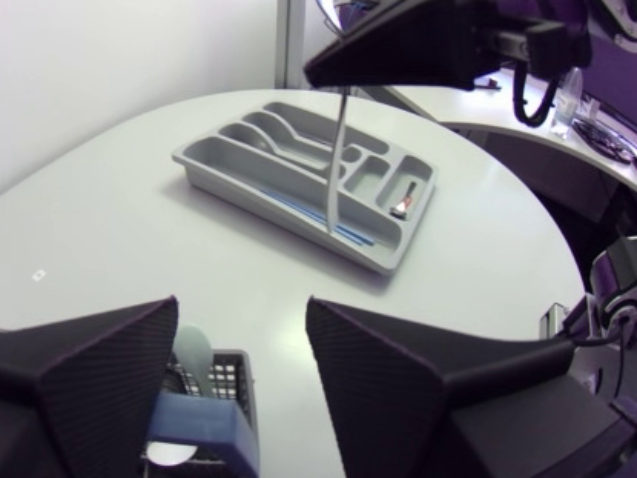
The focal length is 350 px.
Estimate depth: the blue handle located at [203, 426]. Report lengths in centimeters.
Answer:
9.3 cm
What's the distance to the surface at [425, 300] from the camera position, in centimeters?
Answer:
41.4 cm
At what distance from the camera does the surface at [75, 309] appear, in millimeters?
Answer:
324 mm
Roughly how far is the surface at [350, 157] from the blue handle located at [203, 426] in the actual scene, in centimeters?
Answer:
53.0 cm
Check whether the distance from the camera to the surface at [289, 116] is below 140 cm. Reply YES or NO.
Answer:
YES
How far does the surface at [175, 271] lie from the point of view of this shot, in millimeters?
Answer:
392 mm
